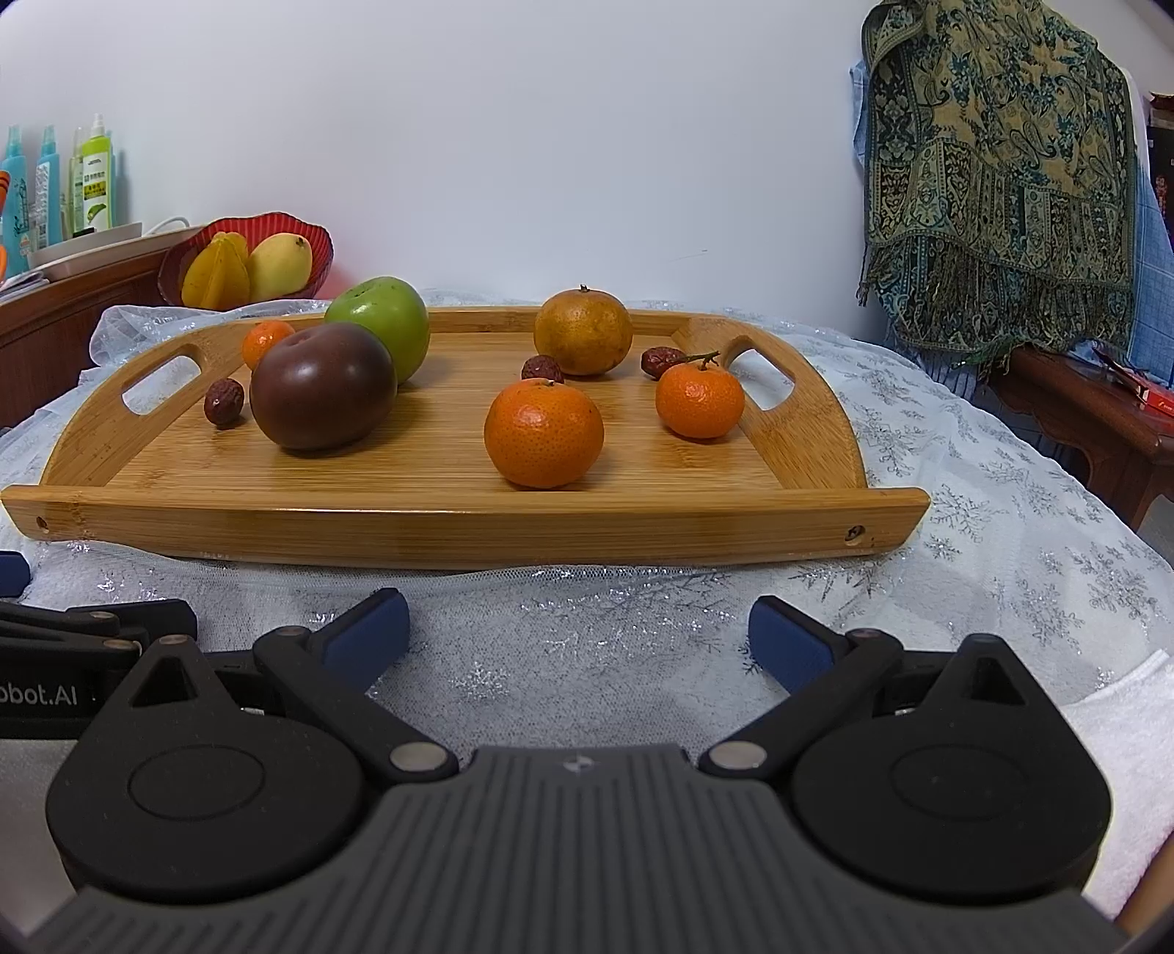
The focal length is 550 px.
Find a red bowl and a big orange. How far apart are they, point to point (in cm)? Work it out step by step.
Red bowl: at (173, 276), depth: about 47.7 cm
Big orange: at (544, 428), depth: about 18.6 cm
Offset across the image: about 50.9 cm
Depth offset = 47.7 - 18.6 = 29.1 cm
Straight-line distance = sqrt(offset across the image^2 + depth offset^2) = sqrt(50.9^2 + 29.1^2) = 58.6 cm
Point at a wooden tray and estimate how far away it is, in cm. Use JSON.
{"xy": [230, 508], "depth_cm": 14.8}
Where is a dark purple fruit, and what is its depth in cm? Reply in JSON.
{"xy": [323, 385], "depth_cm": 19.9}
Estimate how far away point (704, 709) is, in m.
0.13
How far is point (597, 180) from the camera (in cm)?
63.6
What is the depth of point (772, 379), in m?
0.30
